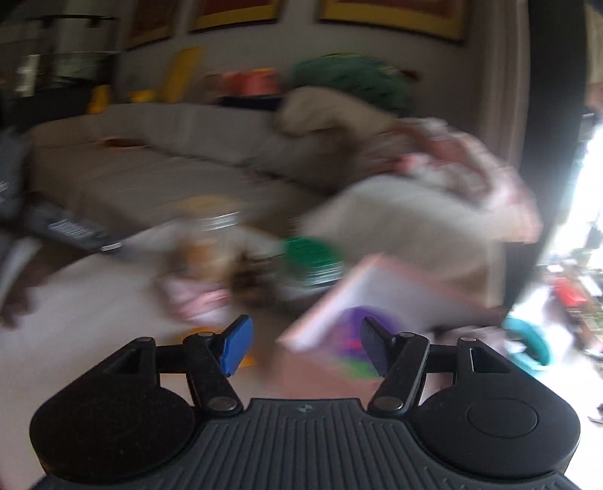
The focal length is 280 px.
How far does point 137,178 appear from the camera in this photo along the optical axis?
900 millimetres

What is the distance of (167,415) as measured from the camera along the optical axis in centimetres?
4.8

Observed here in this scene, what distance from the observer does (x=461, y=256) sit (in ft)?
1.162

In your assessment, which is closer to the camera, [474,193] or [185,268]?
[185,268]

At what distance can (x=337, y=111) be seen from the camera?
0.891 meters

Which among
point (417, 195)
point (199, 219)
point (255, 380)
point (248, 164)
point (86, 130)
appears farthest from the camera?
point (86, 130)

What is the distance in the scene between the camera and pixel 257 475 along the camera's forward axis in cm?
3.6

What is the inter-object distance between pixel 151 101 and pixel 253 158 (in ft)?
3.447

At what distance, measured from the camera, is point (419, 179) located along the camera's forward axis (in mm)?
507

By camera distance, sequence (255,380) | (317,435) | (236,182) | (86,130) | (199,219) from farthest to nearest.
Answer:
(86,130) > (236,182) > (199,219) > (255,380) > (317,435)

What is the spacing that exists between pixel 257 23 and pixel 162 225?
53.41 inches

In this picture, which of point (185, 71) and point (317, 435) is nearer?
point (317, 435)

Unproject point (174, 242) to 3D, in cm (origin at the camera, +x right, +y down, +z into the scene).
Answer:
(-21.5, -2.0, 42.8)

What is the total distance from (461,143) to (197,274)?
22.33 inches

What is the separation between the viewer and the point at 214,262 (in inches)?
12.90

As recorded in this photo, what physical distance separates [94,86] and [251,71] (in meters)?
1.570

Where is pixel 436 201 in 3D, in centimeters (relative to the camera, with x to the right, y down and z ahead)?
(21.5, -8.7, 42.2)

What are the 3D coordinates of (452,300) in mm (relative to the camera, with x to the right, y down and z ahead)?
(183, 57, 312)

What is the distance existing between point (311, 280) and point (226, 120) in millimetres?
1130

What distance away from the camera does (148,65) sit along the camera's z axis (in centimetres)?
148.6

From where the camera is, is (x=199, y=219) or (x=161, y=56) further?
(x=161, y=56)

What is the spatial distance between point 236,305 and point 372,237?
222 mm

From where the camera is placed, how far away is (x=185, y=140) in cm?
127.6
